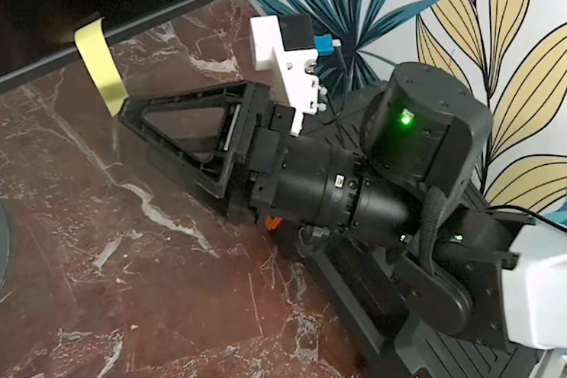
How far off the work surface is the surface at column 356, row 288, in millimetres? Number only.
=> 42
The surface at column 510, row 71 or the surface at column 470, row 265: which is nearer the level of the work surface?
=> surface at column 510, row 71
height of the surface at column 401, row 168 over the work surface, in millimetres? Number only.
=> 259
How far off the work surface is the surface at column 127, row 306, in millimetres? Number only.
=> 0
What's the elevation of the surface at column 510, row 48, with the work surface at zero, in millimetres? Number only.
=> 222
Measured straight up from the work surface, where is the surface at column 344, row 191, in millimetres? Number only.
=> 218
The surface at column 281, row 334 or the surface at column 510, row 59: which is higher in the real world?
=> surface at column 510, row 59
